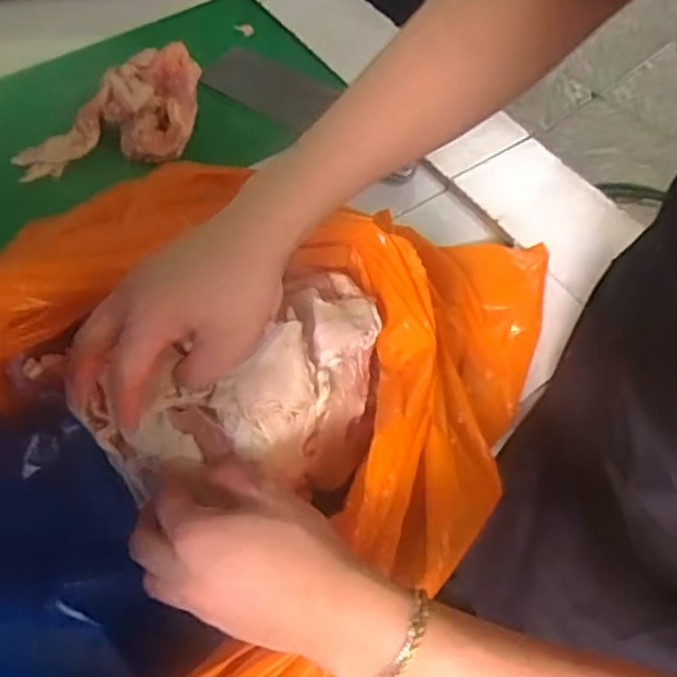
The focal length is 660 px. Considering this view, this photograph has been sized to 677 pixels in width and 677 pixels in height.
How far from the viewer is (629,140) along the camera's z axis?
1.917 meters

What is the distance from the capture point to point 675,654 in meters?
0.485

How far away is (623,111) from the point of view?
1.946 meters

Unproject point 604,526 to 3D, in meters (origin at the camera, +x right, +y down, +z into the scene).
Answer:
(0.207, 0.144, 0.538)

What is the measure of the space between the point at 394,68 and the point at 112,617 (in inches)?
13.92

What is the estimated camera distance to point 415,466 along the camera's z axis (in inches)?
17.17

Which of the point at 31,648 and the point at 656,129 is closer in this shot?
the point at 31,648

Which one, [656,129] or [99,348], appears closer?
[99,348]

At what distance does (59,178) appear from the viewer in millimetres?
716

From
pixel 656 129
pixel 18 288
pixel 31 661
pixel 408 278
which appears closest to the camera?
pixel 31 661

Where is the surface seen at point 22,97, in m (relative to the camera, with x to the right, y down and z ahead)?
(-0.400, -0.307, 0.806)

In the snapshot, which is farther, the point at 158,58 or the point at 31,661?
the point at 158,58

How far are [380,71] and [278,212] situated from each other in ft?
0.323

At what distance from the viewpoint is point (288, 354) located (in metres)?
0.430

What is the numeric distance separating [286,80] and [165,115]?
171 mm

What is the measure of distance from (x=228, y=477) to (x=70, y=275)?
163 mm

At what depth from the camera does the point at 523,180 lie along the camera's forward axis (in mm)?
711

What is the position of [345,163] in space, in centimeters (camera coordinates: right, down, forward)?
(0.3, -9.9, 36.8)

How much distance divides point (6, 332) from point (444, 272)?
1.255 ft

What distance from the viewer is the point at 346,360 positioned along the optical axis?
1.484ft

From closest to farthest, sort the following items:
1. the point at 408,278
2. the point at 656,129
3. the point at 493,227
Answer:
1. the point at 408,278
2. the point at 493,227
3. the point at 656,129

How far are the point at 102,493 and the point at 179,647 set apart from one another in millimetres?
118

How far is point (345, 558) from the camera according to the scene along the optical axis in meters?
0.345
